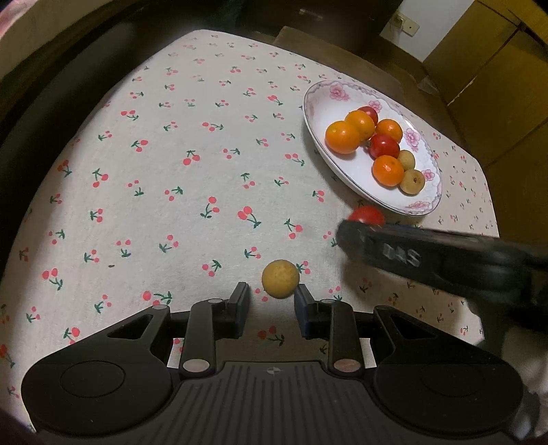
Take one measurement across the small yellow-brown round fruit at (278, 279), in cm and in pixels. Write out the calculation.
Real span ≈ 2.6 cm
Endpoints: (269, 294), (290, 262)
Apparent span = √((290 - 269)² + (294 - 262)²) = 38 px
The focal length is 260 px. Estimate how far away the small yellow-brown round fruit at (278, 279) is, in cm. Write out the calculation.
Distance = focal length · real span / apparent span = 260 · 2.6 / 38 = 17.8 cm
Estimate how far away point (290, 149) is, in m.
0.235
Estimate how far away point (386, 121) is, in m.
0.260
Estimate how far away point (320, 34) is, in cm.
78.8
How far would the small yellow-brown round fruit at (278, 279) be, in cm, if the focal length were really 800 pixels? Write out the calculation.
Distance = focal length · real span / apparent span = 800 · 2.6 / 38 = 54.7 cm
